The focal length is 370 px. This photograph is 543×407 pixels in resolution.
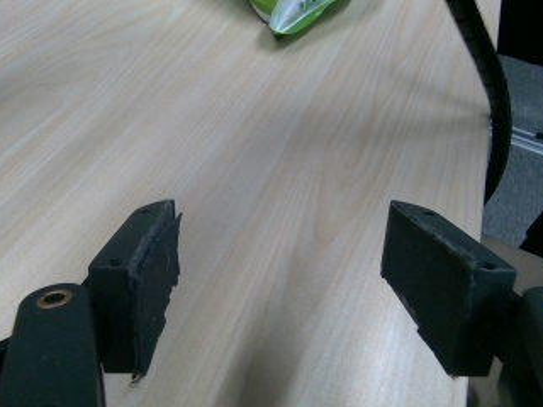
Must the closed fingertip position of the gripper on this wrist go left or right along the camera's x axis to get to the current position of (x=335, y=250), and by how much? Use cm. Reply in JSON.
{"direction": "right", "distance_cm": 2.6}

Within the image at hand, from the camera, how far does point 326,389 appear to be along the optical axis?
134 millimetres

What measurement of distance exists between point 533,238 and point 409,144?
261 millimetres

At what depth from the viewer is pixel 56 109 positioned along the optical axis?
7.76 inches

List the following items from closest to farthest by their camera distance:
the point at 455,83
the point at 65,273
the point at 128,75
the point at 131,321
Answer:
1. the point at 131,321
2. the point at 65,273
3. the point at 128,75
4. the point at 455,83

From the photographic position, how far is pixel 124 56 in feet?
0.755

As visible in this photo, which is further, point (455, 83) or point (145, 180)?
point (455, 83)

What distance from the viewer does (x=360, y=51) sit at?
26.3 cm

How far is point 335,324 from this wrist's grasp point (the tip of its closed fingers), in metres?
0.058

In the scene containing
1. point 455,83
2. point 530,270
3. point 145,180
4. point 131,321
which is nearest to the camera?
point 131,321

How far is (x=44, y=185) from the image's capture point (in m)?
0.168

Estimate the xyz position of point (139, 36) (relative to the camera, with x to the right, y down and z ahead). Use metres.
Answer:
(-0.089, -0.114, 0.245)

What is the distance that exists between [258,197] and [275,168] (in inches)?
0.83

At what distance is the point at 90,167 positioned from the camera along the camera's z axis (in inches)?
7.00

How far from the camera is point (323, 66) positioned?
247 mm

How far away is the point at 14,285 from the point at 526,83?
64.17 inches

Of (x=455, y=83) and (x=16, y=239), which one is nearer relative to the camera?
(x=16, y=239)

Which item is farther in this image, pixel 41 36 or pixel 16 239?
pixel 41 36

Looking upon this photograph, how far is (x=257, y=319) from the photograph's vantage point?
0.478 feet

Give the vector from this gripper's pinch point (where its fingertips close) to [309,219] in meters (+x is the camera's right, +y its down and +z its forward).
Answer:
(0.015, 0.000, 0.062)

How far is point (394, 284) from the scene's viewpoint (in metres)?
0.099

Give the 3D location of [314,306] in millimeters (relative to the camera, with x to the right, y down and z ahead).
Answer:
(17, 42, 152)

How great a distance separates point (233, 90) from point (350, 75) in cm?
7.9

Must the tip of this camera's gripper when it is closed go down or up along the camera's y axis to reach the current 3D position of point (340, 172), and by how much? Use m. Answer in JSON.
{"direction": "up", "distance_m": 0.024}

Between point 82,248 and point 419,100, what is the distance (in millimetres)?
212

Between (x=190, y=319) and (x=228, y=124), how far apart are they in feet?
0.362

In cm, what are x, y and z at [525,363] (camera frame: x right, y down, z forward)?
(4.3, 2.7, 6.5)
